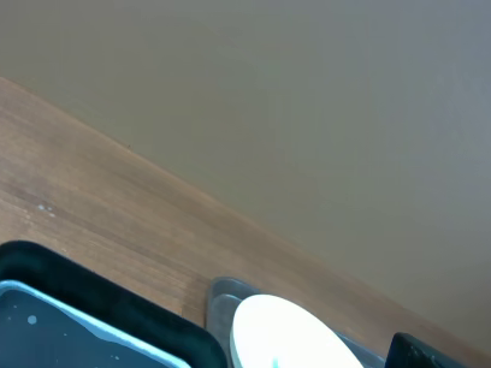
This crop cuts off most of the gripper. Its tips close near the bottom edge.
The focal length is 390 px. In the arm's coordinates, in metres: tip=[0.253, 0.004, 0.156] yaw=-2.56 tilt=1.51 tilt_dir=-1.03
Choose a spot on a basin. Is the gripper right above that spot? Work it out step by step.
Basin: at (107, 300)
Spot straight below the gripper: below the picture
Error right in the picture ≈ 0.011 m
Error up in the picture ≈ 0.159 m
Picture right, in the arm's axes = (cos(yaw), sin(yaw)) = (cos(-2.56), sin(-2.56)) = (-0.836, -0.549)
Picture up, in the arm's axes = (-sin(yaw), cos(yaw)) = (0.549, -0.836)
Move = error right × picture right + error up × picture up = 0.011 × (-0.836, -0.549) + 0.159 × (0.549, -0.836) = (0.078, -0.139) m
Goal = tip + move = (0.253, 0.004) + (0.078, -0.139) = (0.331, -0.135) m
Distance to move = √(0.078² + (-0.139)²) = 0.159 m
Lined up (within 0.02 m)? 0.159 ≥ 0.02, so no
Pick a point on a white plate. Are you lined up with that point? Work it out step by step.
White plate: at (300, 360)
Spot straight below the gripper: below the picture
Error right in the picture ≈ 0.232 m
Error up in the picture ≈ 0.213 m
Picture right, in the arm's axes = (cos(yaw), sin(yaw)) = (cos(-2.56), sin(-2.56)) = (-0.836, -0.549)
Picture up, in the arm's axes = (-sin(yaw), cos(yaw)) = (0.549, -0.836)
Move = error right × picture right + error up × picture up = 0.232 × (-0.836, -0.549) + 0.213 × (0.549, -0.836) = (-0.077, -0.305) m
Goal = tip + move = (0.253, 0.004) + (-0.077, -0.305) = (0.176, -0.301) m
Distance to move = √((-0.077)² + (-0.305)²) = 0.315 m
Lined up (within 0.02 m)? 0.315 ≥ 0.02, so no
